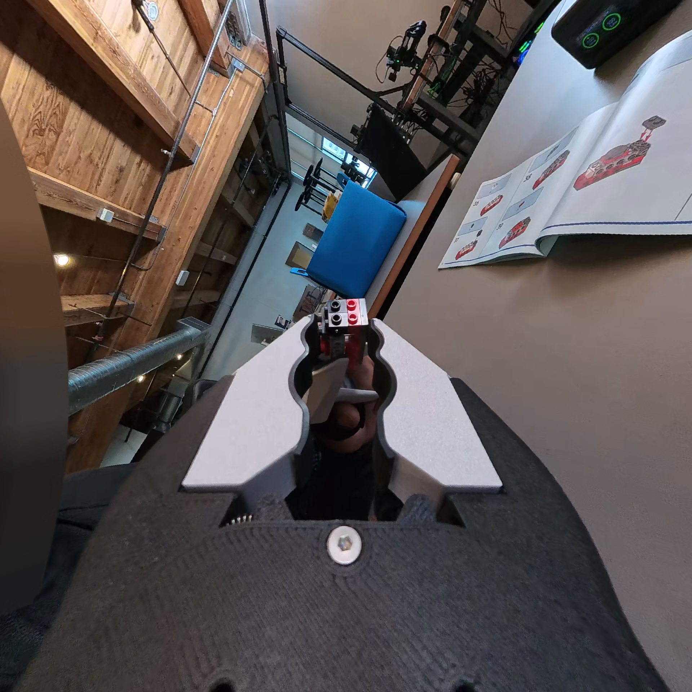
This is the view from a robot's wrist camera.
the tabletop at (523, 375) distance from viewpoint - 20.0 cm.
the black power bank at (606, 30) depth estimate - 25.5 cm.
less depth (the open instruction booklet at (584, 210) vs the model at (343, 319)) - The model.
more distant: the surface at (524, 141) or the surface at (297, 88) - The surface at (297, 88).
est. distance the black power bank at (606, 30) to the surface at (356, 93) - 459.9 cm.
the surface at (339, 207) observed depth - 109.8 cm.
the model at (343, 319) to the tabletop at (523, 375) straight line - 14.0 cm.
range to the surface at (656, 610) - 10.3 cm.
